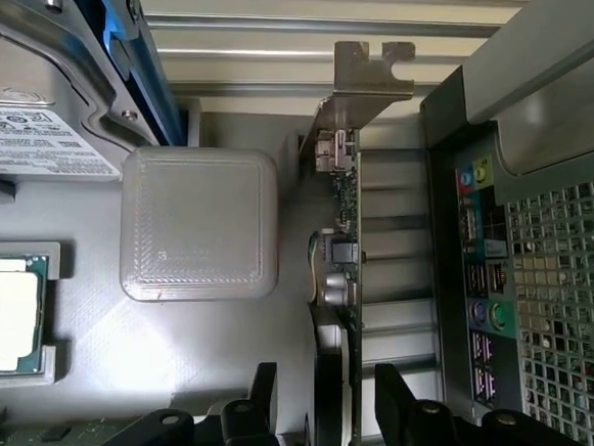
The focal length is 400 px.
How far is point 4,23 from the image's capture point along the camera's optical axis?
0.075 m

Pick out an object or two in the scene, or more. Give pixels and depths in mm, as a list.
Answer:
- gpu (352, 240): 138 mm
- square grey block (201, 226): 71 mm
- grey tray (124, 374): 195 mm
- CPU (1, 311): 177 mm

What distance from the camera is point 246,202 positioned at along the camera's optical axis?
2.84 inches

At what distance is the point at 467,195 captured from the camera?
0.208 m

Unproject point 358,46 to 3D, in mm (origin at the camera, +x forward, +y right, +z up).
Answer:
(91, 14, 40)

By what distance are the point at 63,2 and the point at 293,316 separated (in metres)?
0.169

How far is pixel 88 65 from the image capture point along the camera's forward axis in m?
0.092

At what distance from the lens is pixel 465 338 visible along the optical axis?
20.9 cm

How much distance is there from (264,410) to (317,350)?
3.8 centimetres

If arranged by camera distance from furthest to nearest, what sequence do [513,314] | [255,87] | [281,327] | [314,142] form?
[255,87]
[281,327]
[513,314]
[314,142]

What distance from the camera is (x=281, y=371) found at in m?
0.207

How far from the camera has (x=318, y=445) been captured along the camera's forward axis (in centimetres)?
13.3

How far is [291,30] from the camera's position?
23.7cm

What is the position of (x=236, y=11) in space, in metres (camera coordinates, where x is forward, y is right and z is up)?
(0.233, -0.035, 0.123)

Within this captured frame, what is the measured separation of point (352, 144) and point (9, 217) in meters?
0.172

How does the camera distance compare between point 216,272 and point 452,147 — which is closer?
point 216,272

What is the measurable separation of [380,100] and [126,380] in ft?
0.584

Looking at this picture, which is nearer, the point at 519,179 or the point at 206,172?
the point at 206,172
